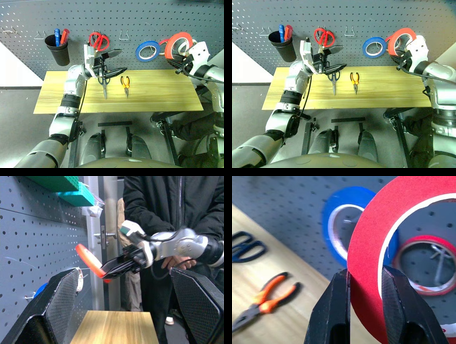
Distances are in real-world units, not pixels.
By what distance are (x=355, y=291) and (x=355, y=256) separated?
0.020 meters

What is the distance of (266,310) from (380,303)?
0.278 m

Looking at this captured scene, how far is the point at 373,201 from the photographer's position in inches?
3.73

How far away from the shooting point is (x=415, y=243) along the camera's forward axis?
8.52 inches

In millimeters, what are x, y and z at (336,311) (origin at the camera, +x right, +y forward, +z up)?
(-3, 64, -20)

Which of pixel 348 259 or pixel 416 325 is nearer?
pixel 416 325

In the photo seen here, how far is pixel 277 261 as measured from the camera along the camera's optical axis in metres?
0.386

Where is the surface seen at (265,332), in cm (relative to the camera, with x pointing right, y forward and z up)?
(-13.6, 28.9, -12.6)

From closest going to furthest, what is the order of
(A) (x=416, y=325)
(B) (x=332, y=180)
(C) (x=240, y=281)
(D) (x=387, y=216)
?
1. (A) (x=416, y=325)
2. (D) (x=387, y=216)
3. (B) (x=332, y=180)
4. (C) (x=240, y=281)

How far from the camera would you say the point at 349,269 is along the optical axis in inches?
3.76

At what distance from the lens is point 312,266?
423 millimetres

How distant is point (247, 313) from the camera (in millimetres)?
297

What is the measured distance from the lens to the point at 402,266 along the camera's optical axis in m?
0.251

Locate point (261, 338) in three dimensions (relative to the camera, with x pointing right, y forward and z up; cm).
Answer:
(-13.9, 28.3, -13.4)

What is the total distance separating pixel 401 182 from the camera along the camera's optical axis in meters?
0.090

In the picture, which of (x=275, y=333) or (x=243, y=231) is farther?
(x=243, y=231)

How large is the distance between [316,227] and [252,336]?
225 mm

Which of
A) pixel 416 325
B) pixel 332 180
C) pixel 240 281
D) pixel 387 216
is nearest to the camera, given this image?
pixel 416 325

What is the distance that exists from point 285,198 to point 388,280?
314mm

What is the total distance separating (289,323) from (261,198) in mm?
282

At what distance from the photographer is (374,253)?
9.4 centimetres

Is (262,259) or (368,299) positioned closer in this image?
(368,299)
